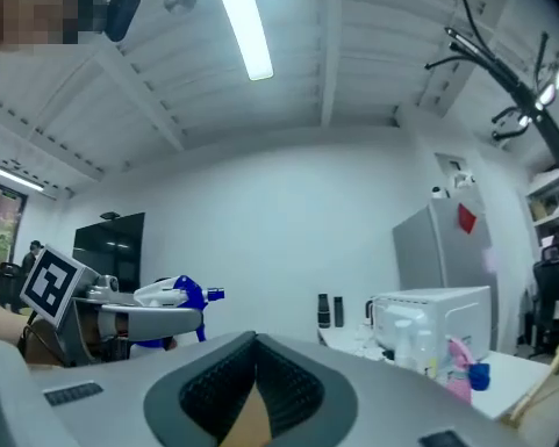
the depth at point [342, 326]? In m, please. 1.095 m
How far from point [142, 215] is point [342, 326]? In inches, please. 72.2 in
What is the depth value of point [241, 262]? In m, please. 1.363 m
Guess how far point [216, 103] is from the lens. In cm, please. 158.2 cm
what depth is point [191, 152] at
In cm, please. 184.6 cm
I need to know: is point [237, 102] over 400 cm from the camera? nope
